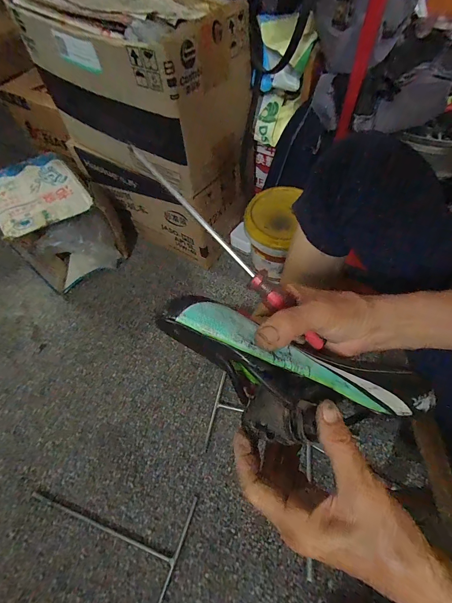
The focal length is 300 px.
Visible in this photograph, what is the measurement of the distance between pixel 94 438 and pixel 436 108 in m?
0.926

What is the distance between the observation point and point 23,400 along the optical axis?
665 millimetres

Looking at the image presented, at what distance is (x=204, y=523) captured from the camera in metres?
0.517

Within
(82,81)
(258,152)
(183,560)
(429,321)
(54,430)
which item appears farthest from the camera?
(258,152)

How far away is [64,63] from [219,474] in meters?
0.801

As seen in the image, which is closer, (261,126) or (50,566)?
(50,566)

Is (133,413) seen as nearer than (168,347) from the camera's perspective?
Yes

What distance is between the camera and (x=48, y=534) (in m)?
0.521

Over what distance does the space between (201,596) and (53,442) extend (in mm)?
393

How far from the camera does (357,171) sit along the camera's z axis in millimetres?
624

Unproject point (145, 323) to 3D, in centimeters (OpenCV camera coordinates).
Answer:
(-20.1, 5.5, 74.5)

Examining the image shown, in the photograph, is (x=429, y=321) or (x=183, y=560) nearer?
(x=429, y=321)

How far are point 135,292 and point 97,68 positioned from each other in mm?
458

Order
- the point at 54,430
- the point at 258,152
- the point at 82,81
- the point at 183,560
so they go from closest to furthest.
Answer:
the point at 183,560
the point at 82,81
the point at 54,430
the point at 258,152

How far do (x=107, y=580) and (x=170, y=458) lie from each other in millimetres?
200

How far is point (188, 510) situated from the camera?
0.527 m

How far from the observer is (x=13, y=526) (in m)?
0.528

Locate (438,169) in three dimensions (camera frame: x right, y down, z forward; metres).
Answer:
(0.419, -0.258, 0.585)

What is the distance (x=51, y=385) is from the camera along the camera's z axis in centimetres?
67.8

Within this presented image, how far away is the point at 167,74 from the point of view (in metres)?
0.441

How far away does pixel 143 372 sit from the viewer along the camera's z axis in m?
0.684

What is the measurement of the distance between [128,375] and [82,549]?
31.3cm

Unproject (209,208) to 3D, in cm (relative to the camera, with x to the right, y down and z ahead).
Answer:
(-3.7, -20.8, 68.4)
